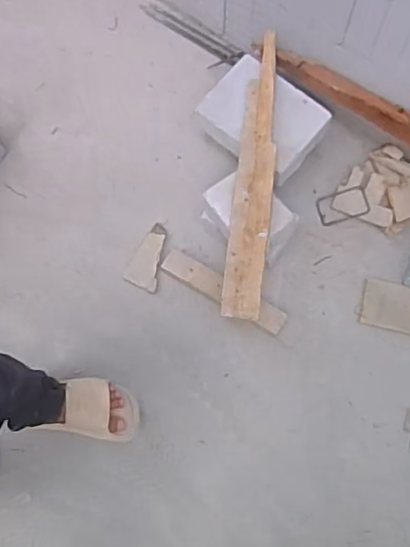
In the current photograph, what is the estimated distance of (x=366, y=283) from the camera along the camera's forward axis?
132.2 cm

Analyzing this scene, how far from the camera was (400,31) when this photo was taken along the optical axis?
3.793ft

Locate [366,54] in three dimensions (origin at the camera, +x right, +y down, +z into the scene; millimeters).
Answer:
(360, -486, 1256)

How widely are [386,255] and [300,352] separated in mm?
326

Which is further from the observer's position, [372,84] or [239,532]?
[372,84]

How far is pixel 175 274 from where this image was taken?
1333 millimetres

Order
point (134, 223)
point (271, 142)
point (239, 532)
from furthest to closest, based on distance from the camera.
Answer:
1. point (134, 223)
2. point (271, 142)
3. point (239, 532)

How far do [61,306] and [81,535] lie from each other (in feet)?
1.747

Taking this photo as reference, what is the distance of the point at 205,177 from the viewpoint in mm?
1439

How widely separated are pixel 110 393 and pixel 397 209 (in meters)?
0.821

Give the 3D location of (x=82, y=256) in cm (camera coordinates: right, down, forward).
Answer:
(-30.6, -4.0, 136.0)

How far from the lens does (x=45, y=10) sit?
166.4cm

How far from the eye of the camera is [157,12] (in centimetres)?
161.1

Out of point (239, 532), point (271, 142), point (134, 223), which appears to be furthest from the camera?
point (134, 223)

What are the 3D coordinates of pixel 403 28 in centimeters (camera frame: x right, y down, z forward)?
(40.3, -49.6, 114.6)

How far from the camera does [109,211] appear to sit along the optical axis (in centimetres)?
140.6

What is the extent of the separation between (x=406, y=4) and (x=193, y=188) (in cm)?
61.5

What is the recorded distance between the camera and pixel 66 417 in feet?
3.711

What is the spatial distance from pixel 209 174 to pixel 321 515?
87.2 cm

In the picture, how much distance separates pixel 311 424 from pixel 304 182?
2.042 feet

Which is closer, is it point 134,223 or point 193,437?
point 193,437

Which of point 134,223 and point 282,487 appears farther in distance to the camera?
point 134,223

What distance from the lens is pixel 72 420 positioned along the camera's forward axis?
1131 millimetres
